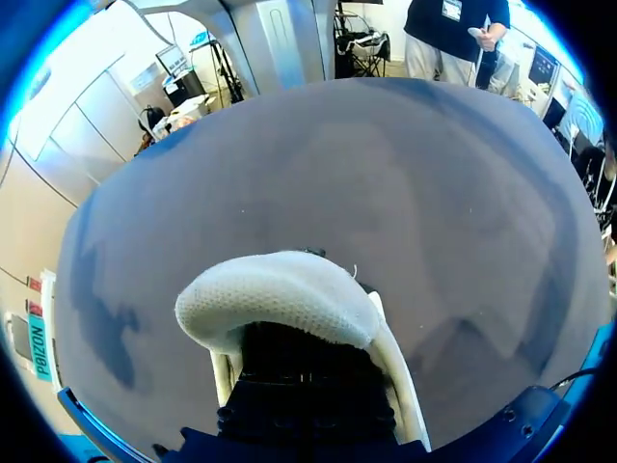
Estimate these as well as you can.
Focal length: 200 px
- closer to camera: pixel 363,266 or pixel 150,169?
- pixel 363,266
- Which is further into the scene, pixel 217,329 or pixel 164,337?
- pixel 164,337
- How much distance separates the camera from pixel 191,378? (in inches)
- 5.1 inches
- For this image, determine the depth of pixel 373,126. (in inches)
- 8.4 inches
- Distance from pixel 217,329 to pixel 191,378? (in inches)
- 6.0 inches
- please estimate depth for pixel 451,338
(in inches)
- 4.5 inches
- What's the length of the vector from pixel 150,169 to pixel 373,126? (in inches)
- 14.0 inches
